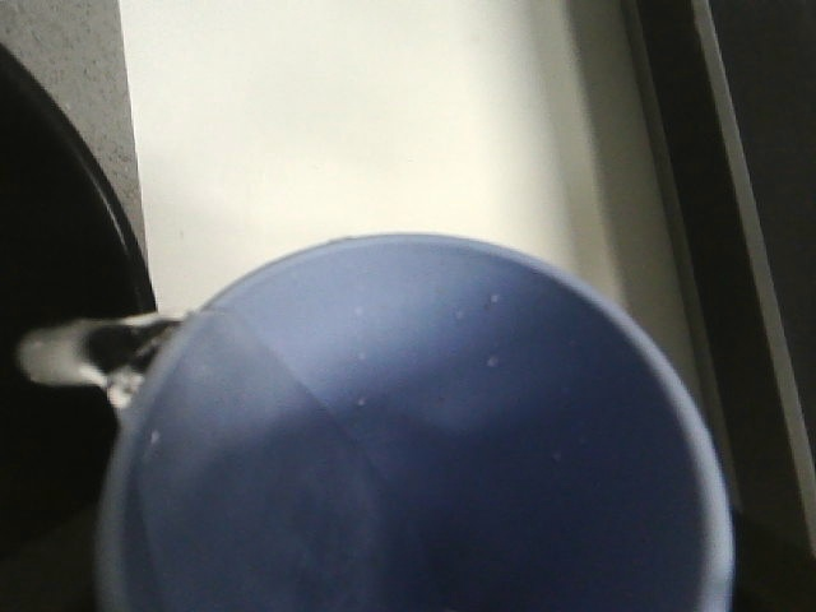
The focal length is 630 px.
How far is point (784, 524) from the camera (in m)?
0.23
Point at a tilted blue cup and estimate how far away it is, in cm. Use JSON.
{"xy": [421, 446], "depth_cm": 11.7}
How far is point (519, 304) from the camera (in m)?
0.10
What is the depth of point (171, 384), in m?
0.09
